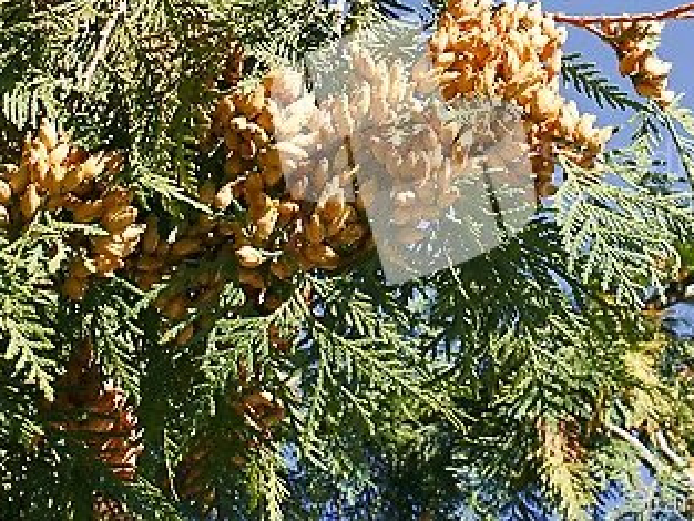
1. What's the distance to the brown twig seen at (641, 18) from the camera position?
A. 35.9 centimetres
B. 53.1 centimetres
B.
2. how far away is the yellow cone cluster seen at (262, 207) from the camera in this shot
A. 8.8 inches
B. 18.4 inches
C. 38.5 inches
B.
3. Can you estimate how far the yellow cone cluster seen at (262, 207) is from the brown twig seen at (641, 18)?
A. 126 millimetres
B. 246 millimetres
A.
